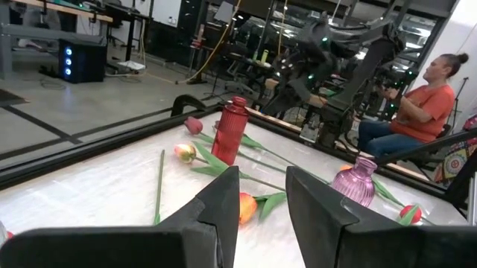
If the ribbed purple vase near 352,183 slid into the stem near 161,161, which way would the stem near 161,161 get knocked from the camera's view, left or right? left
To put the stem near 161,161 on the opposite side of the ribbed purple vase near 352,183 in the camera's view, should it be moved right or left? right
